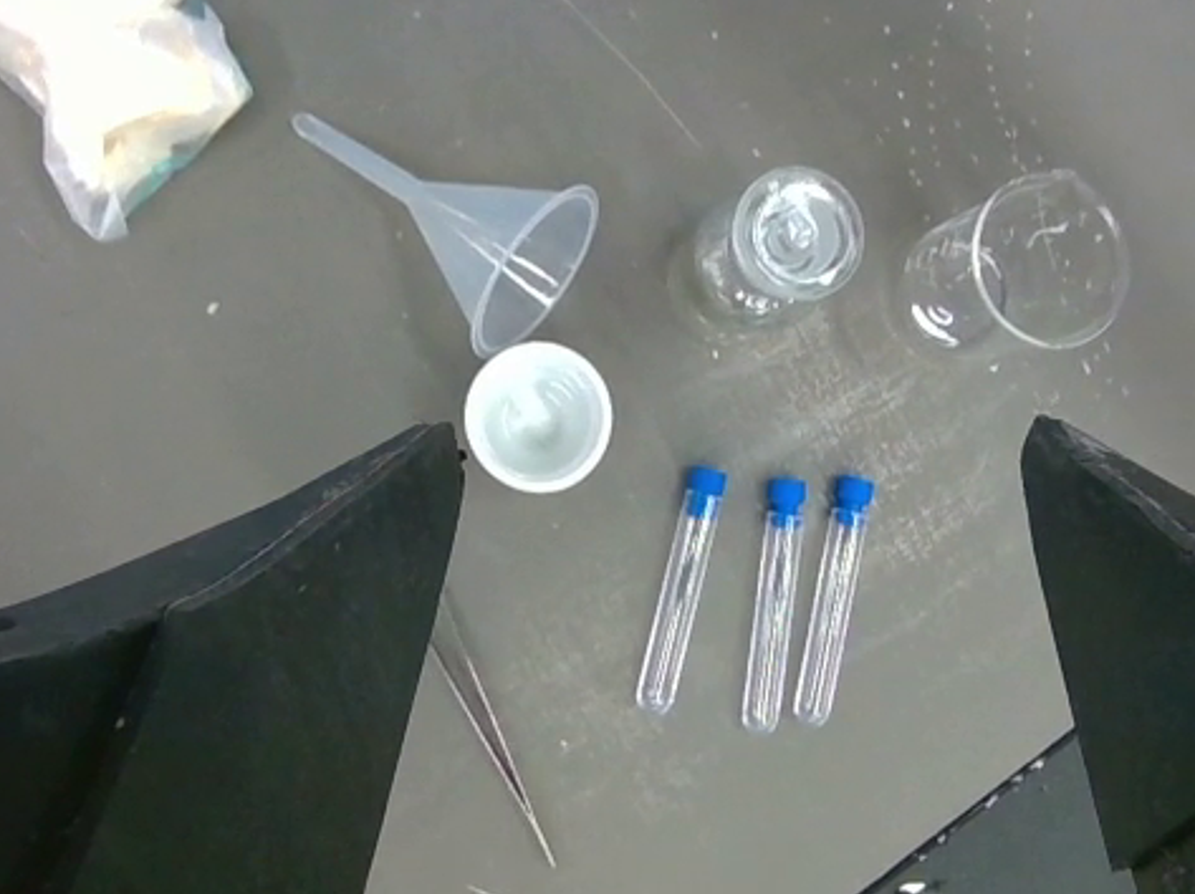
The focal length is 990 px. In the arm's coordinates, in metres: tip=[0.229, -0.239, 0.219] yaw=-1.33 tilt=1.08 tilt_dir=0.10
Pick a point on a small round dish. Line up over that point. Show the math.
Small round dish: at (536, 415)
Where the gripper would land: (591, 481)
Error right in the picture ≈ -0.021 m
Error up in the picture ≈ 0.020 m
Picture right, in the arm's axes = (cos(yaw), sin(yaw)) = (cos(-1.33), sin(-1.33)) = (0.238, -0.971)
Picture up, in the arm's axes = (-sin(yaw), cos(yaw)) = (0.971, 0.238)
Move = error right × picture right + error up × picture up = -0.021 × (0.238, -0.971) + 0.020 × (0.971, 0.238) = (0.014, 0.025) m
New position = tip + move = (0.229, -0.239) + (0.014, 0.025) = (0.243, -0.214) m
Length of the move = √(0.014² + 0.025²) = 0.029 m
Already lined up (within 0.02 m)? 0.029 ≥ 0.02, so no
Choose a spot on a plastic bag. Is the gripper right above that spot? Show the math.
Plastic bag: at (74, 41)
Where the gripper would land: (591, 481)
Error right in the picture ≈ -0.158 m
Error up in the picture ≈ 0.122 m
Picture right, in the arm's axes = (cos(yaw), sin(yaw)) = (cos(-1.33), sin(-1.33)) = (0.238, -0.971)
Picture up, in the arm's axes = (-sin(yaw), cos(yaw)) = (0.971, 0.238)
Move = error right × picture right + error up × picture up = -0.158 × (0.238, -0.971) + 0.122 × (0.971, 0.238) = (0.081, 0.182) m
New position = tip + move = (0.229, -0.239) + (0.081, 0.182) = (0.310, -0.057) m
Length of the move = √(0.081² + 0.182²) = 0.199 m
Lined up (within 0.02 m)? 0.199 ≥ 0.02, so no
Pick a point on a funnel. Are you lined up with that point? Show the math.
Funnel: at (478, 231)
Where the gripper would land: (591, 481)
Error right in the picture ≈ -0.042 m
Error up in the picture ≈ 0.073 m
Picture right, in the arm's axes = (cos(yaw), sin(yaw)) = (cos(-1.33), sin(-1.33)) = (0.238, -0.971)
Picture up, in the arm's axes = (-sin(yaw), cos(yaw)) = (0.971, 0.238)
Move = error right × picture right + error up × picture up = -0.042 × (0.238, -0.971) + 0.073 × (0.971, 0.238) = (0.061, 0.058) m
New position = tip + move = (0.229, -0.239) + (0.061, 0.058) = (0.290, -0.181) m
Length of the move = √(0.061² + 0.058²) = 0.084 m
Lined up (within 0.02 m)? 0.084 ≥ 0.02, so no
